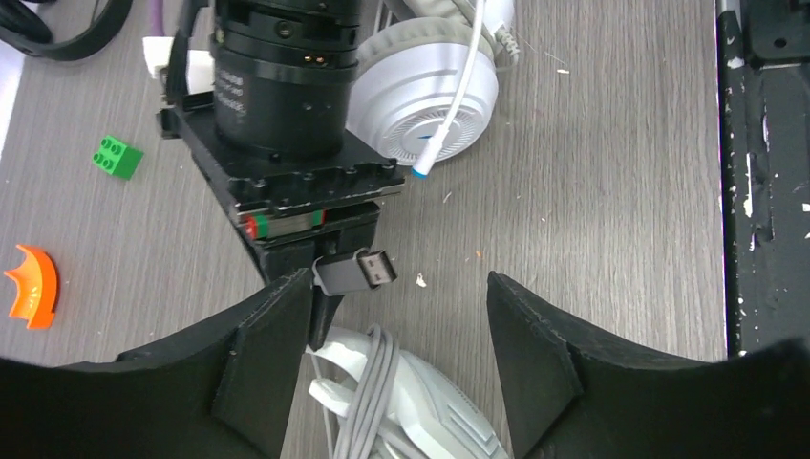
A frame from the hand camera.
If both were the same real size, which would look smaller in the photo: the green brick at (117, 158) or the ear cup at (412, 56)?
The green brick
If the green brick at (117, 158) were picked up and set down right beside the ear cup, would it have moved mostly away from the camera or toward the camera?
Toward the camera
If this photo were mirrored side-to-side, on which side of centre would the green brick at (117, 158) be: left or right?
Right
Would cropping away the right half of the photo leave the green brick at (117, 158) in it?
Yes
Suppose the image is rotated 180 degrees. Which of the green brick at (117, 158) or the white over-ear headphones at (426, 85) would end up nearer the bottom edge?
The white over-ear headphones
